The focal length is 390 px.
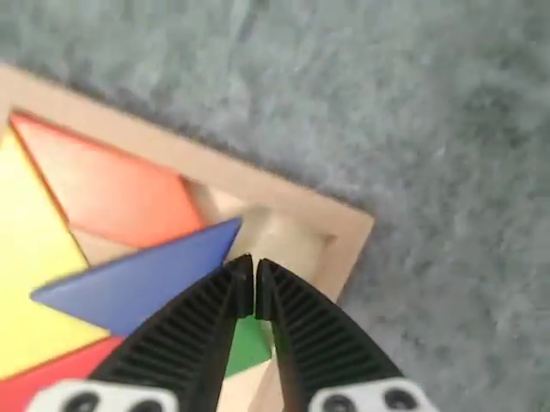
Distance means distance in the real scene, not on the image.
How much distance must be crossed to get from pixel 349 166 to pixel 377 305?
0.192ft

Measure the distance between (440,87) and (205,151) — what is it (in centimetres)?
8.6

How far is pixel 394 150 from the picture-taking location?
0.143 meters

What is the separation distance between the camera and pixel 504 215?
0.497ft

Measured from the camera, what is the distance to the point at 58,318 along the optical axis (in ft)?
0.449

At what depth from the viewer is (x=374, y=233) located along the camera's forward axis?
0.150 metres

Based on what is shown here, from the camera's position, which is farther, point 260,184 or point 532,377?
point 532,377

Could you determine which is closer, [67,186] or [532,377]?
[67,186]

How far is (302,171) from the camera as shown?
0.143m

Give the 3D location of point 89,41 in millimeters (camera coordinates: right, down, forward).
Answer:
(-59, -53, 129)

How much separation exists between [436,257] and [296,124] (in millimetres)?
76

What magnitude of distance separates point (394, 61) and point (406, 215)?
0.056m

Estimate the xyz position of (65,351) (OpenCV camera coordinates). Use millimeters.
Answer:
(-73, 53, 139)

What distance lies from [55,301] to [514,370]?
185 millimetres

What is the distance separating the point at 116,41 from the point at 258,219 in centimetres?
7.6

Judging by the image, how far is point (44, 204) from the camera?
0.128m

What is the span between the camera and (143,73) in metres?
0.132

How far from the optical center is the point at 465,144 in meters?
0.144

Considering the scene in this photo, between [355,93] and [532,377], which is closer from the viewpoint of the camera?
[355,93]

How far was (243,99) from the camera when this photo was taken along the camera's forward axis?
13.6cm

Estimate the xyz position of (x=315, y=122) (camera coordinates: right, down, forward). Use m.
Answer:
(0.016, -0.028, 0.139)
